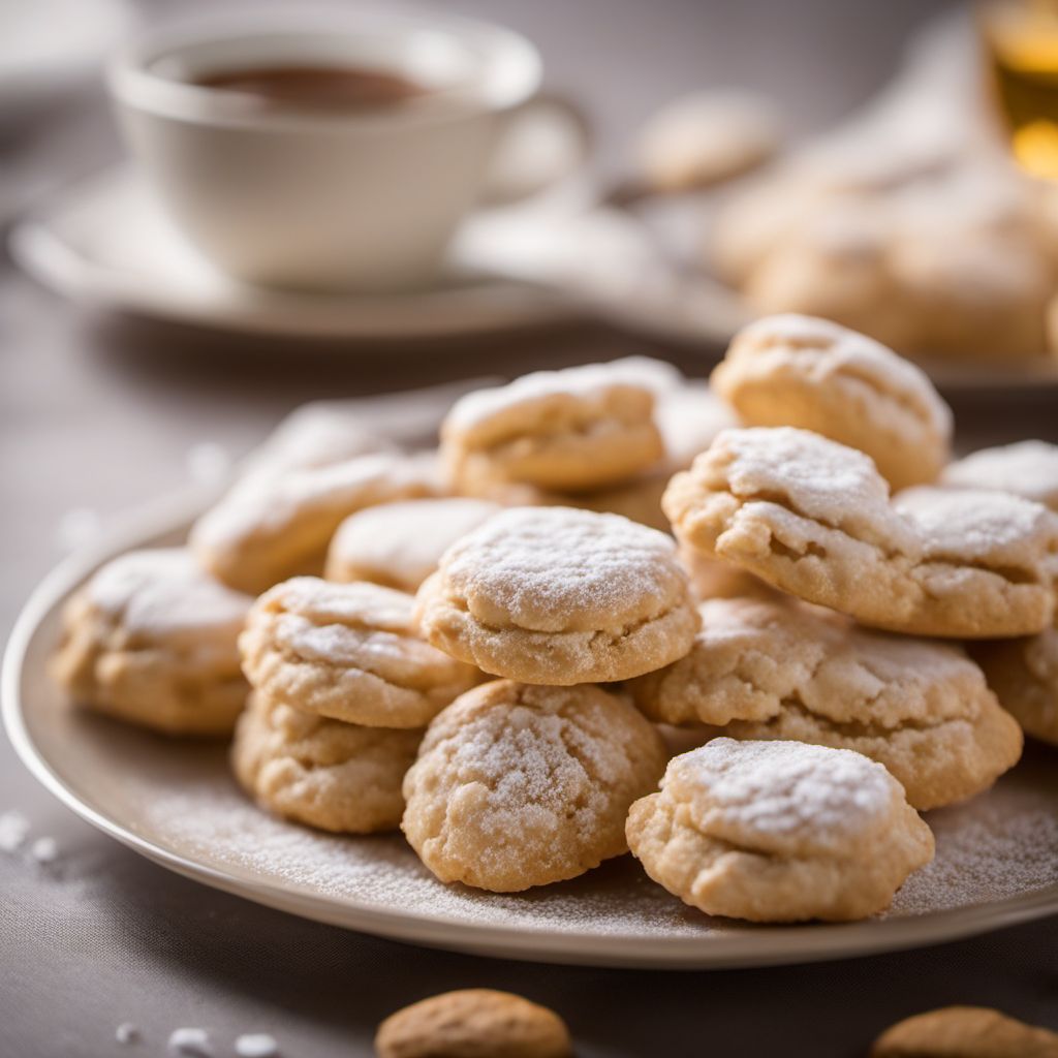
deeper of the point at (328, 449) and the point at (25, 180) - the point at (25, 180)
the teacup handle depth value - 55cm
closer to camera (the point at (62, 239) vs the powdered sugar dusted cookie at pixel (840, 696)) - the powdered sugar dusted cookie at pixel (840, 696)
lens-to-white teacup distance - 48cm
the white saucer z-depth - 50cm
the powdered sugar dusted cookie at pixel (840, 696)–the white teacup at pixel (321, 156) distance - 20cm
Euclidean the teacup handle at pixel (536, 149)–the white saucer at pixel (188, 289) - 10cm
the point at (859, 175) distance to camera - 53cm
